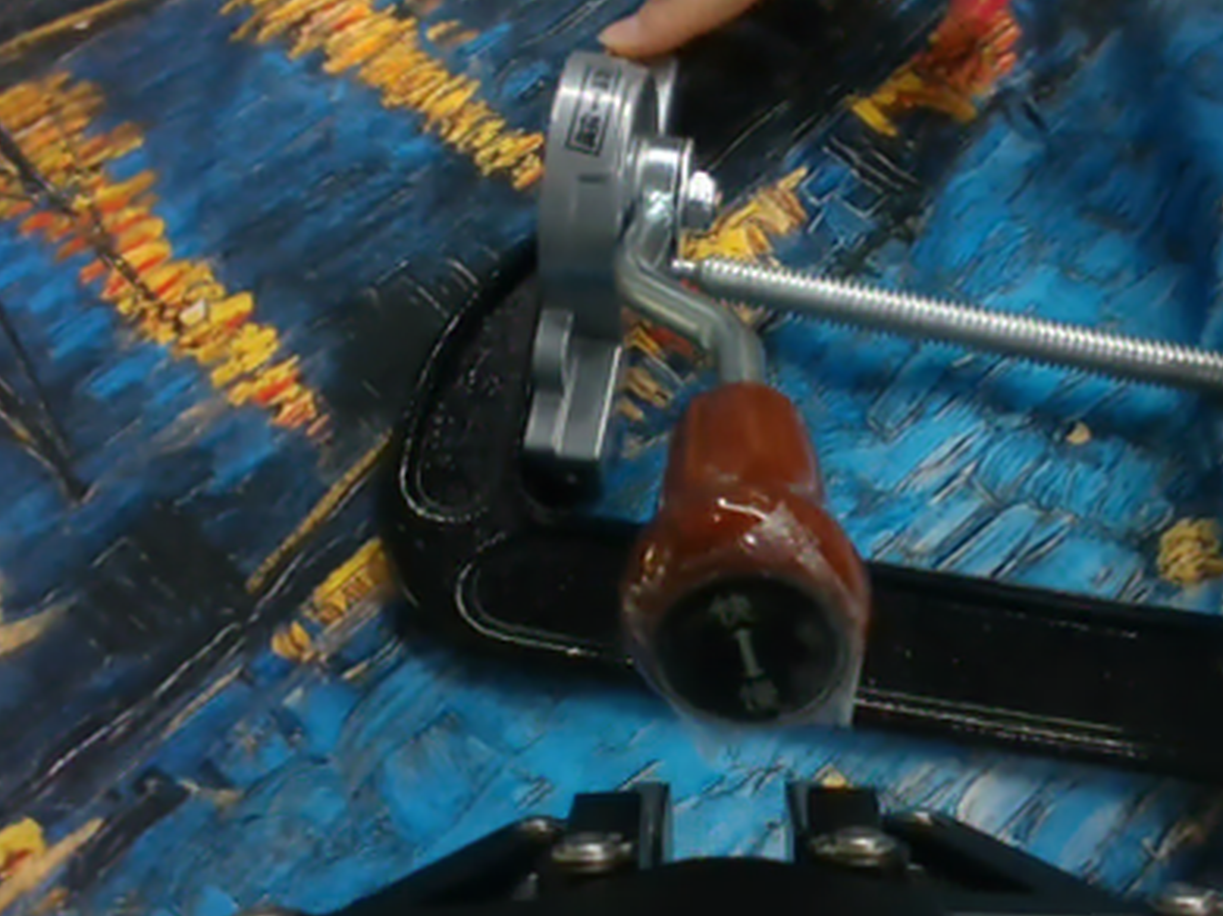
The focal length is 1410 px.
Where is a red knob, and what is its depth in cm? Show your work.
Location: (744, 591)
Edge pixels: (635, 553), (857, 553)
Span in the image = 857 - 635 = 222 px
Actual span ≈ 3.6 cm
Depth = focal length × actual span / span in the image = 1410 × 3.6 / 222 = 22.9 cm
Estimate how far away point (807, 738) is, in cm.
39.3
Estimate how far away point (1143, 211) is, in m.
0.479
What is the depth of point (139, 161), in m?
0.463
